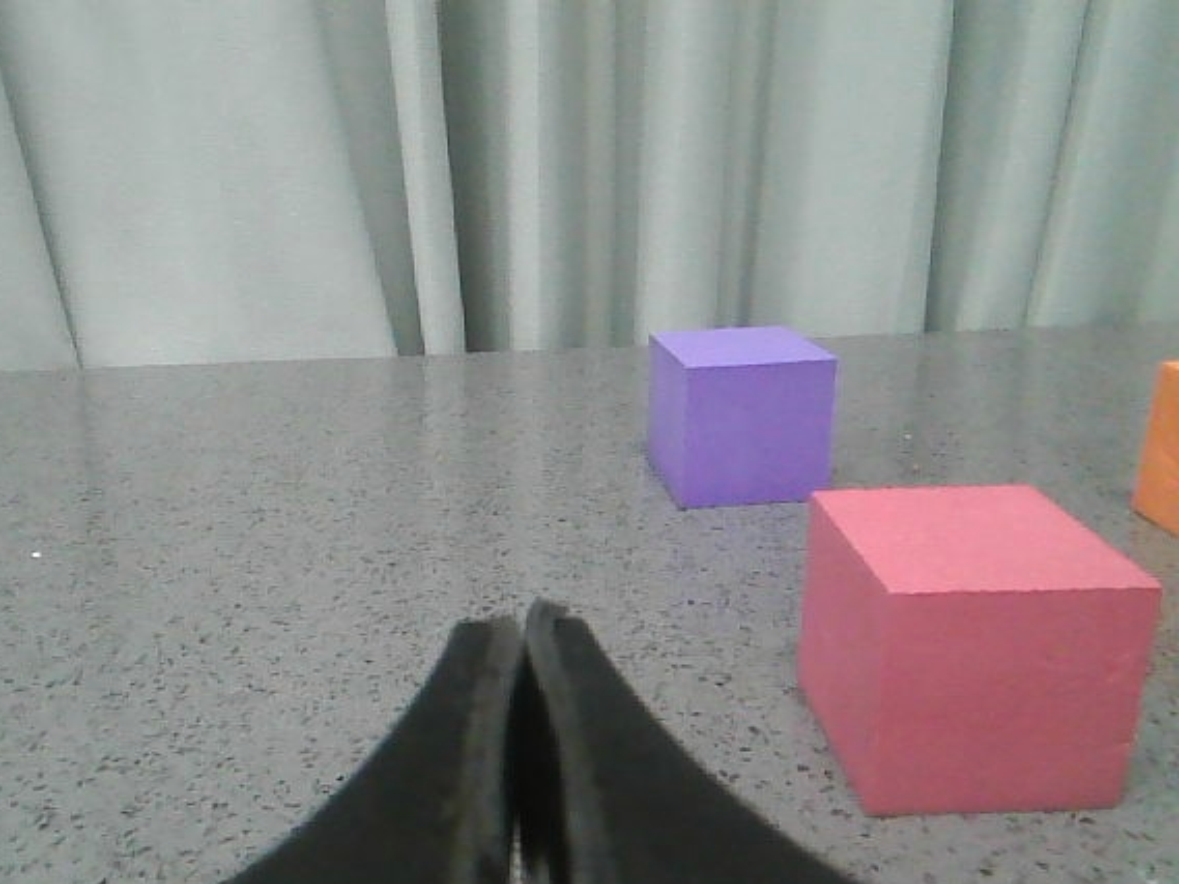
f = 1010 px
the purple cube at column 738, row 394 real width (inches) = 3.1
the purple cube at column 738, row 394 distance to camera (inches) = 15.6
